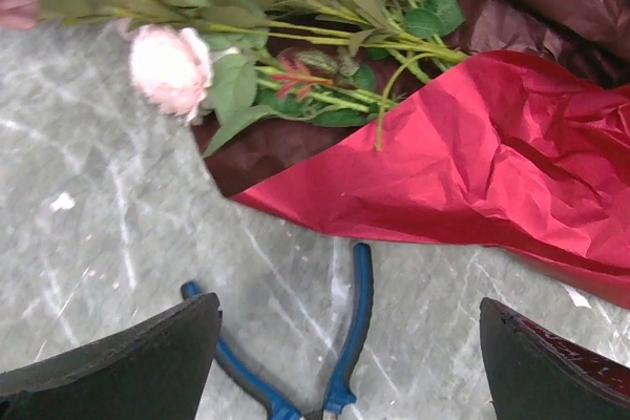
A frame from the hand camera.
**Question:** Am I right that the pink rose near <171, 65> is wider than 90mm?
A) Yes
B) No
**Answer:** B

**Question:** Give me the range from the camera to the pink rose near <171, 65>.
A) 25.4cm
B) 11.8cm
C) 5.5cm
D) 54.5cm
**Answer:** A

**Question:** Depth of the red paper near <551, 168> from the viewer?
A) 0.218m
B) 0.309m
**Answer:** B

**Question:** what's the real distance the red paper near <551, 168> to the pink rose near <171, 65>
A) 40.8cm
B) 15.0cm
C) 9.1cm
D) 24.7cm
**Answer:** D

